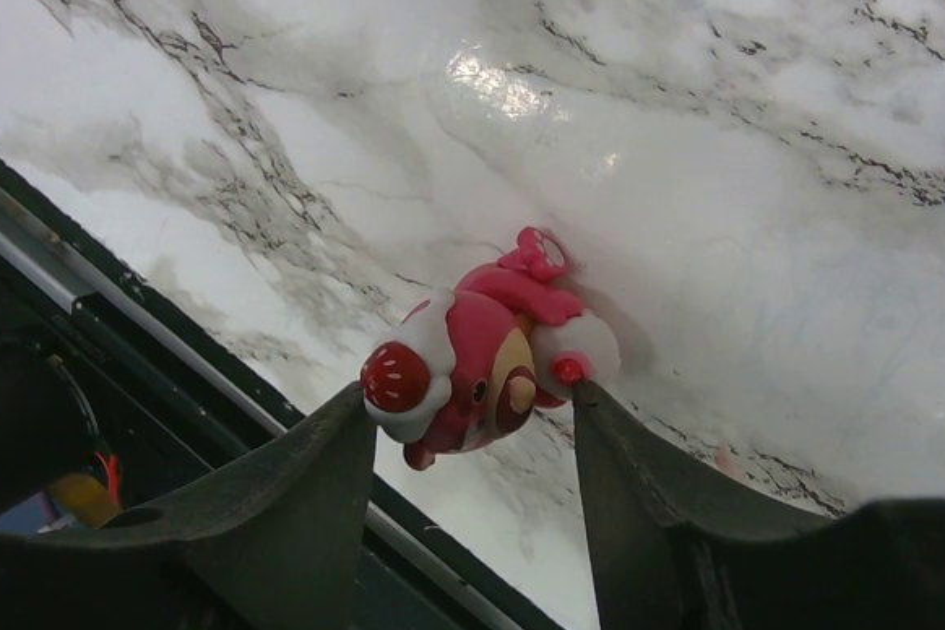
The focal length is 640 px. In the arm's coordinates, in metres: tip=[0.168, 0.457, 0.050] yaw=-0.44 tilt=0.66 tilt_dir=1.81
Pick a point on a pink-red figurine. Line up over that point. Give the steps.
Pink-red figurine: pixel (497, 348)
Where the gripper would land: (473, 395)
Error right in the image ≈ 0.011 m
Error up in the image ≈ 0.017 m
Image right, in the arm's axes = (cos(yaw), sin(yaw)) = (cos(-0.44), sin(-0.44)) = (0.905, -0.426)
Image up, in the arm's axes = (-sin(yaw), cos(yaw)) = (0.426, 0.905)
Move = error right * image right + error up * image up = 0.011 * (0.905, -0.426) + 0.017 * (0.426, 0.905) = (0.017, 0.011) m
Goal = tip + move = (0.168, 0.457) + (0.017, 0.011) = (0.185, 0.468) m
Length of the move = sqrt(0.017^2 + 0.011^2) = 0.02025 m
Lined up already (within 0.02 m)? 0.02025 >= 0.02, so no
